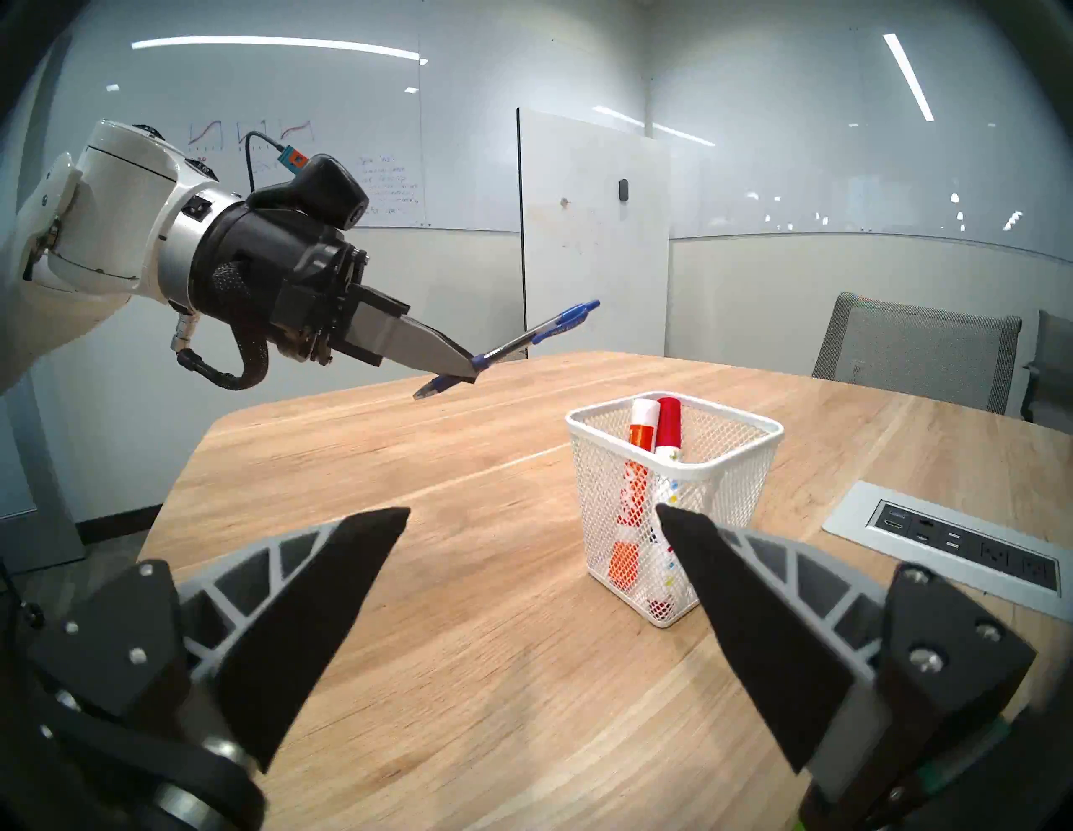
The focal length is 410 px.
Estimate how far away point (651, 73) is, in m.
2.60
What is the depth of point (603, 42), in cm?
232.9
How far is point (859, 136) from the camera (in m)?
1.74
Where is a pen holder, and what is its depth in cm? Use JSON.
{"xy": [620, 549], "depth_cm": 23.0}
